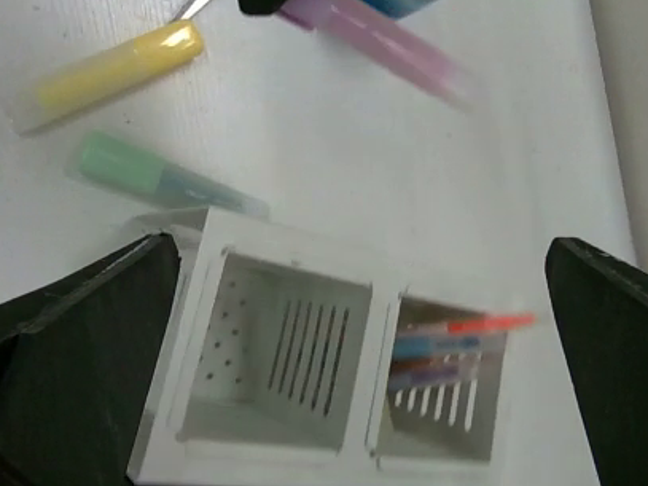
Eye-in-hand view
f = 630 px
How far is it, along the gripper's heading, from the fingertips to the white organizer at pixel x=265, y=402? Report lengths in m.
About 0.044 meters
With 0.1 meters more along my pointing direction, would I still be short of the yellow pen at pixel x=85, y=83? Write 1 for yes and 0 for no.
1
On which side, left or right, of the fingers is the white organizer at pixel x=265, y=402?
Left
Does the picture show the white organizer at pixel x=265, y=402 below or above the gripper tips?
Below
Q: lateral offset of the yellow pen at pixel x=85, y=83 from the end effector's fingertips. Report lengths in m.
0.151 meters left
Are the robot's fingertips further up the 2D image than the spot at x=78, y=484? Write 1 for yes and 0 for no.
1
